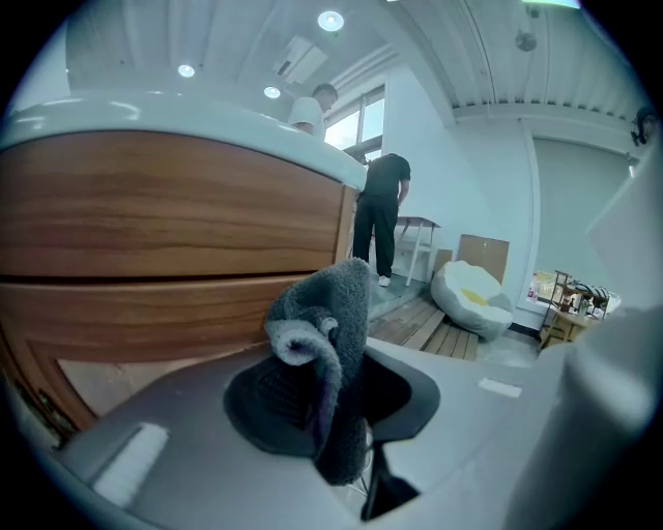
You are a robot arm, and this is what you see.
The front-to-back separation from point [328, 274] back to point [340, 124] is 3.77 metres.
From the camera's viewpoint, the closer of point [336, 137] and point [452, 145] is point [452, 145].
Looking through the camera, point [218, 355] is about 0.08 metres away.
